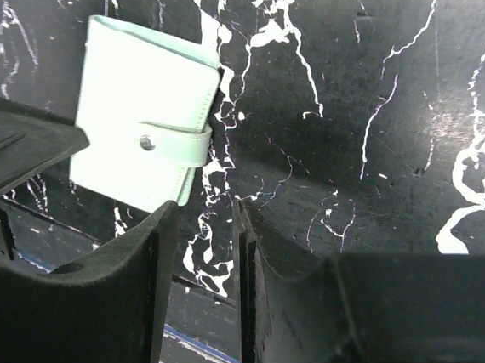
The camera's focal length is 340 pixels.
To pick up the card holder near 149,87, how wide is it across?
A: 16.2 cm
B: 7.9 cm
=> B: 7.9 cm
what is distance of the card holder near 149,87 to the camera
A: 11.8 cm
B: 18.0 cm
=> B: 18.0 cm
